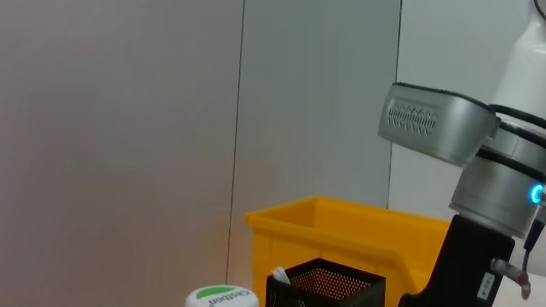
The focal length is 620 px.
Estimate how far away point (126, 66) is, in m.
0.58
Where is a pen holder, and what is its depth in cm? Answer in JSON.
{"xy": [343, 285], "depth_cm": 54.7}
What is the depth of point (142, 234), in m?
0.61
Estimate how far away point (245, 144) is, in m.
0.73
